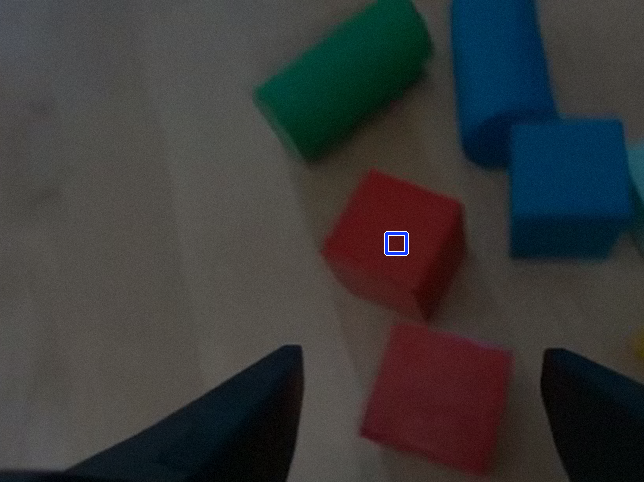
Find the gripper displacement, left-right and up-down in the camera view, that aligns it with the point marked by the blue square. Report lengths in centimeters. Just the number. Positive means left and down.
(0.6, -2.0)

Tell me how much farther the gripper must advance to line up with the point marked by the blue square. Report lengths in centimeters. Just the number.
3.4

